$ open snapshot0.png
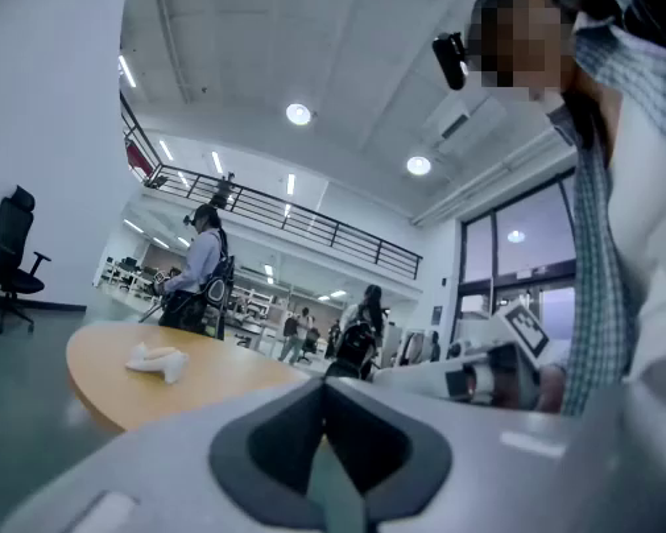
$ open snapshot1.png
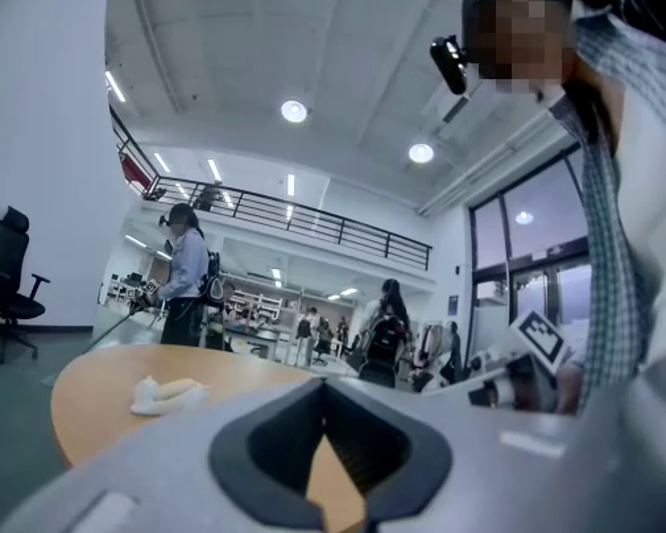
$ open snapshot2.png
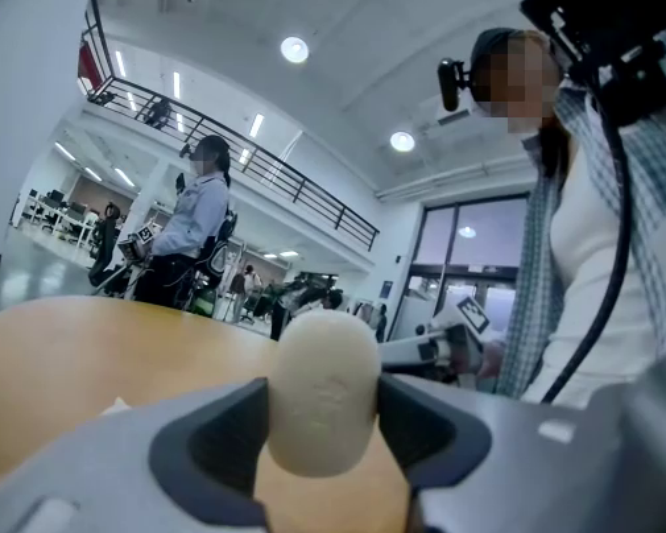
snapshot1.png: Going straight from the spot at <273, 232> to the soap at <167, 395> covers 3.48m.
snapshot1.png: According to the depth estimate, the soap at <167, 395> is 0.26m from the camera.
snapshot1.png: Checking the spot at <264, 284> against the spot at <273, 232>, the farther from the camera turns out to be the spot at <264, 284>.
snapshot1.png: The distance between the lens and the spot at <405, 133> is 3.61m.
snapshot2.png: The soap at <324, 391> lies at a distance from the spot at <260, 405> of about 0.03m.
